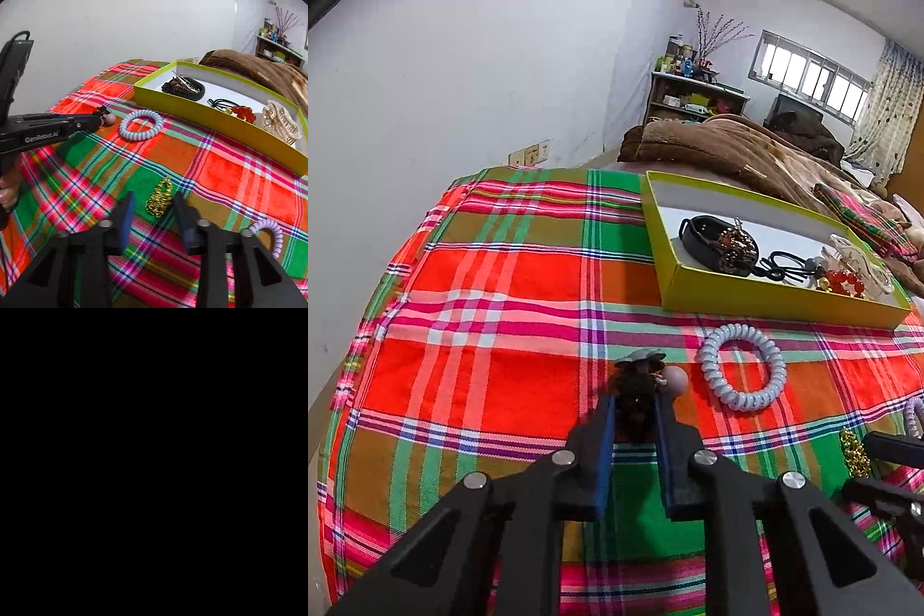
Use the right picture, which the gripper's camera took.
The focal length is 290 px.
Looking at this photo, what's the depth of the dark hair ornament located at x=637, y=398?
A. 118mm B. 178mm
A
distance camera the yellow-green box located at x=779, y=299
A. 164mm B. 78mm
A
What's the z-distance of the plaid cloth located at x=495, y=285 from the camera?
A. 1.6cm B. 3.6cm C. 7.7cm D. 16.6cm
D
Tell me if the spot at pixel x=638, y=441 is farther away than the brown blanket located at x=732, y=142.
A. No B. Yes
A
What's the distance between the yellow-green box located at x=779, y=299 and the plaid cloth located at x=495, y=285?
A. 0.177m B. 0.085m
A
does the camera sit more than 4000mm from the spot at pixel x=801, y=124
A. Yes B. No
B
